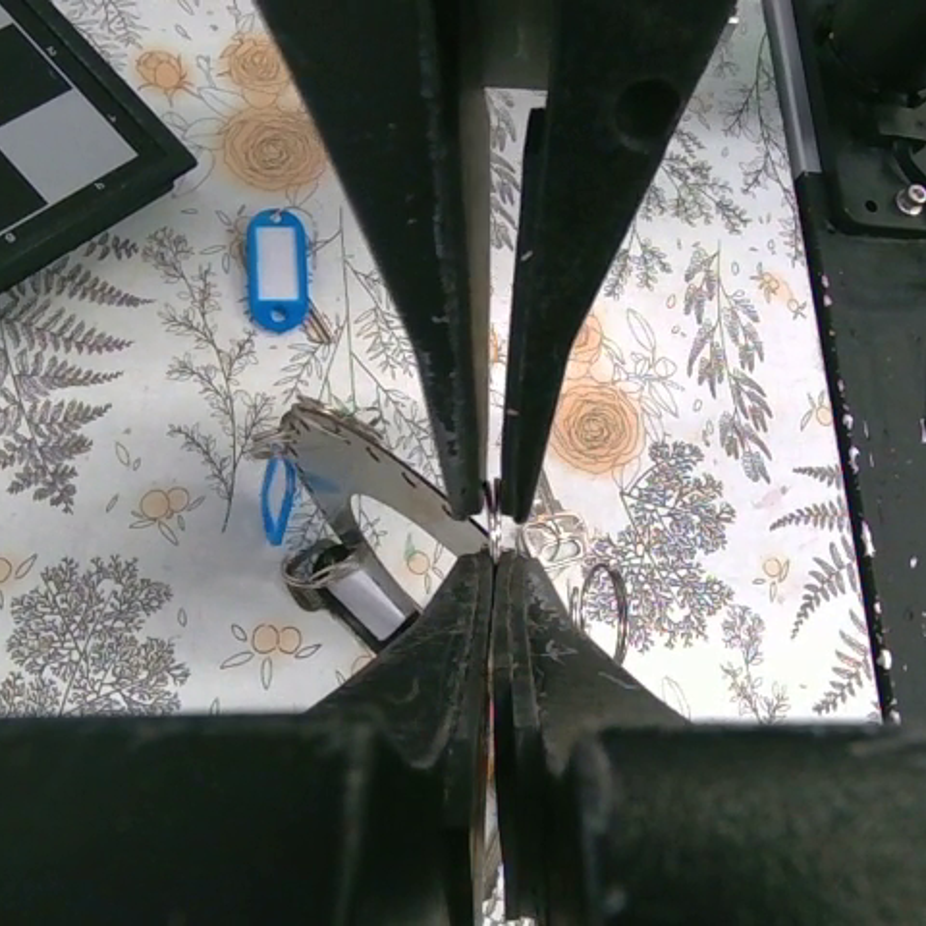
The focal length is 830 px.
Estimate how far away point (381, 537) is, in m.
0.301
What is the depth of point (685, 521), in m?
0.327
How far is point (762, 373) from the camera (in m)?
0.354
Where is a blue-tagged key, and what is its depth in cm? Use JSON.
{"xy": [276, 271], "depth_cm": 31.5}
